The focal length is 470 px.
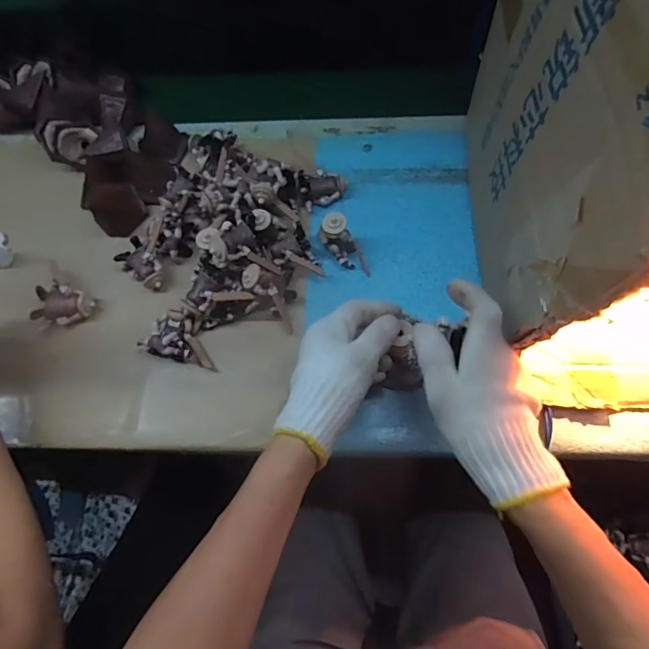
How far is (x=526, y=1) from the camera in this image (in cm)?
37.2

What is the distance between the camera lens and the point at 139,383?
1.690ft

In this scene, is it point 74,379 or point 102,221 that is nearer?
point 74,379

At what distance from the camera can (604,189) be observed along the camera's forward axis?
0.279 metres

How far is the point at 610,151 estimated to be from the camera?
27.5 centimetres

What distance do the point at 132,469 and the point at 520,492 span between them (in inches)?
20.21

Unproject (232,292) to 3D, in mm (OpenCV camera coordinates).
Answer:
(-98, -36, 504)

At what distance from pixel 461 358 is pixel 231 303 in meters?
0.268

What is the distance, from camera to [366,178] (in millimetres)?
587

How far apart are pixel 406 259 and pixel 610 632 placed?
0.370m

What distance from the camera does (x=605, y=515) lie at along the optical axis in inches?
26.21

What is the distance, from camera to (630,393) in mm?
452

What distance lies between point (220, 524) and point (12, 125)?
0.625 meters

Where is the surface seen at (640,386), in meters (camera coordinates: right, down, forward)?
(0.313, 0.060, 0.454)

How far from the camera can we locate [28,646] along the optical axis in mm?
375

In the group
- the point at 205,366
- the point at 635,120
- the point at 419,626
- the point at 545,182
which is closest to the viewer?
the point at 635,120

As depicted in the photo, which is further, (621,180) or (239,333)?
(239,333)

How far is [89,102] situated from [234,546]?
0.615m

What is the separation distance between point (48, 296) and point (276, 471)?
0.353m

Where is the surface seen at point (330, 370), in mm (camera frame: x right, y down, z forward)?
(5, 37, 389)

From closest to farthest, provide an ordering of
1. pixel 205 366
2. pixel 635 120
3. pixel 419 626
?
pixel 635 120
pixel 205 366
pixel 419 626

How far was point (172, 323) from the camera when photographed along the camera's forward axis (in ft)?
1.684

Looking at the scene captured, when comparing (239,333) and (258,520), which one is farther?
(239,333)
